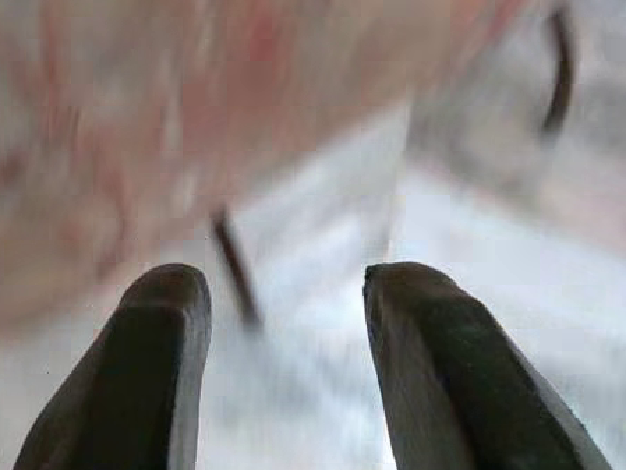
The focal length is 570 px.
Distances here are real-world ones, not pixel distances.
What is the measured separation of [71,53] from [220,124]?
0.13 metres

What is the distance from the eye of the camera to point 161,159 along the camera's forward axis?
349mm

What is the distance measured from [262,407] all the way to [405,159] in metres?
0.37

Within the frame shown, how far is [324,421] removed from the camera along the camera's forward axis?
650 mm

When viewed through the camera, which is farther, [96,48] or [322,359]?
[322,359]

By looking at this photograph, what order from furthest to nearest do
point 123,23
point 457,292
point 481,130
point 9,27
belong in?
1. point 481,130
2. point 123,23
3. point 9,27
4. point 457,292

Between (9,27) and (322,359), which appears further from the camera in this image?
(322,359)

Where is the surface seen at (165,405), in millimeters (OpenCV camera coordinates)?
(-16, 19, 60)

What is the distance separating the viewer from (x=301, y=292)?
27.52 inches

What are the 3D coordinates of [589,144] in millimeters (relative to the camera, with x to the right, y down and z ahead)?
(380, -125, 813)

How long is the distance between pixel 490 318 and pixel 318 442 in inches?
24.05

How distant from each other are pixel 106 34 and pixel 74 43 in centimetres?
1.5

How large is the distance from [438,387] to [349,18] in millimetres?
327

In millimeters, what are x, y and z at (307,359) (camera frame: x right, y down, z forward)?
(-8, 148, 672)

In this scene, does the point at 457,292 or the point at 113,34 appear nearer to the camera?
the point at 457,292

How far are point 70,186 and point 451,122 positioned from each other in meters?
0.60

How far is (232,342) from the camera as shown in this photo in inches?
26.59

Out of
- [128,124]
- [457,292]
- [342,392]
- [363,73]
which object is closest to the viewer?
[457,292]

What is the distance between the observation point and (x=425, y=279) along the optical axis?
0.09 metres

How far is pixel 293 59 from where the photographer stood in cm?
35.3

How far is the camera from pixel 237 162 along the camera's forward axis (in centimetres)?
41.3

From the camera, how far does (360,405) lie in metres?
0.66

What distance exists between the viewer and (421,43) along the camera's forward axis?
1.467ft
